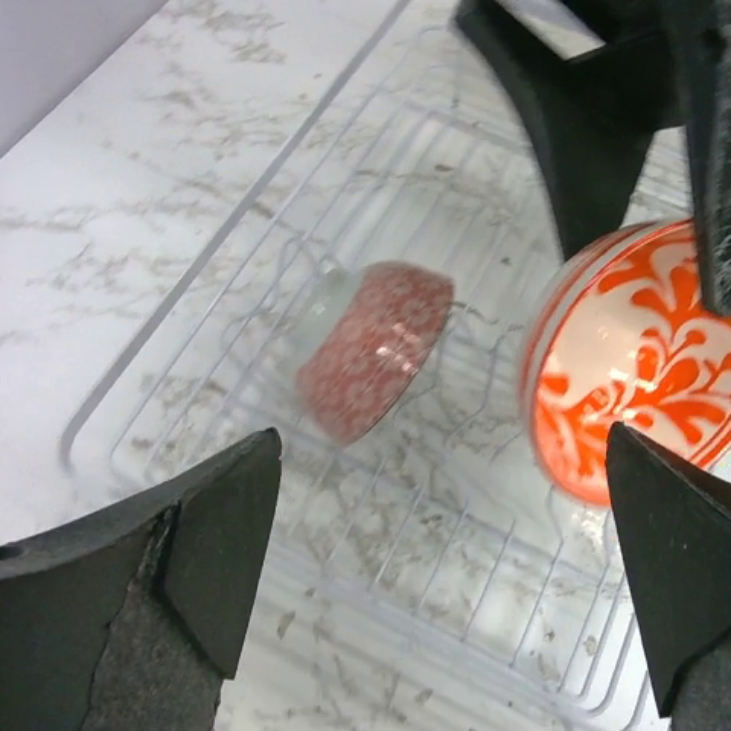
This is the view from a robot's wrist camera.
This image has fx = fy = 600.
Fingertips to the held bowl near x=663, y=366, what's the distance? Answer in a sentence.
The gap from the gripper tips to the held bowl near x=663, y=366 is around 10.3 cm.
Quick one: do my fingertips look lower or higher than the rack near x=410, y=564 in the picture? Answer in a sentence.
In the picture, the fingertips appear higher than the rack near x=410, y=564.
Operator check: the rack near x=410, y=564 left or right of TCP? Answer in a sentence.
For alignment with the rack, the direction of travel is left.
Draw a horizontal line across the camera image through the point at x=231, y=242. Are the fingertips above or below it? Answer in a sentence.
In the camera image, the fingertips are below the point at x=231, y=242.
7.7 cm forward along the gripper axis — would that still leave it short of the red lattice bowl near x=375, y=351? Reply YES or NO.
YES
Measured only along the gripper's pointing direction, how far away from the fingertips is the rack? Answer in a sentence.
The approach-axis offset between the TCP and the rack is 6.2 cm.
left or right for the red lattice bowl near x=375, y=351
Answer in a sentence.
To reach the red lattice bowl near x=375, y=351, the hand has to go left.
